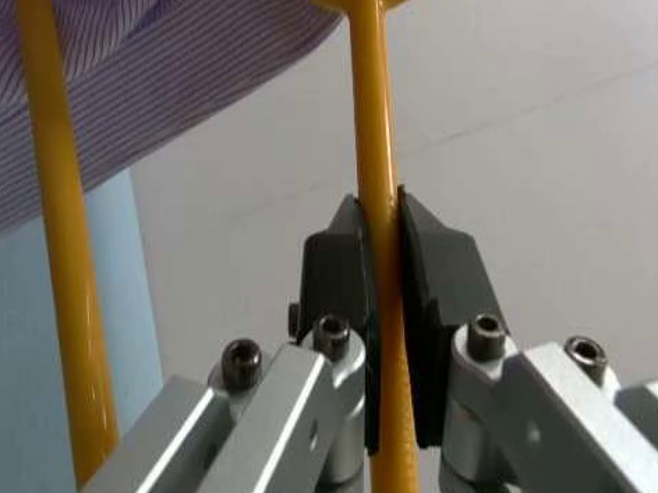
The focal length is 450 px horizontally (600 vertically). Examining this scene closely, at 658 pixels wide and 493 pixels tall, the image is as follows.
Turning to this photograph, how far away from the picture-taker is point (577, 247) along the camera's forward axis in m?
0.66

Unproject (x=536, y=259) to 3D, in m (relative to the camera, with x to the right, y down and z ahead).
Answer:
(0.305, 0.014, 0.663)

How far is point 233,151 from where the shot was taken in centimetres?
72.2

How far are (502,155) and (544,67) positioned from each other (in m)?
0.13

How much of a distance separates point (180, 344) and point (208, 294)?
0.210ft

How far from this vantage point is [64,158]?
139 mm

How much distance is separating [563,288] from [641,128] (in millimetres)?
229

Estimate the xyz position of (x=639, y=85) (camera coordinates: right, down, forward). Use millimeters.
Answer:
(484, -188, 688)

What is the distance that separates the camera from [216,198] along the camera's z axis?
0.70 meters

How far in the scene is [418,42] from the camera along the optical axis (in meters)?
0.72

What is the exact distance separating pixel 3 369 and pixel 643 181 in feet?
2.81

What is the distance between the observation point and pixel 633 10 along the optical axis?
2.312 ft

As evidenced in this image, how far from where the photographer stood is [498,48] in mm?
707

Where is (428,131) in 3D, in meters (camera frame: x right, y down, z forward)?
(0.154, -0.134, 0.695)

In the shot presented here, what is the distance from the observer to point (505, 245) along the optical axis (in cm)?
66.7

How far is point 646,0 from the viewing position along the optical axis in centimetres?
70.5

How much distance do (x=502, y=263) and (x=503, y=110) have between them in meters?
0.18

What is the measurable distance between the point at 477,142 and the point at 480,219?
3.56 inches

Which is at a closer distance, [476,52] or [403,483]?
[403,483]

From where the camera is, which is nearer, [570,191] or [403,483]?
[403,483]
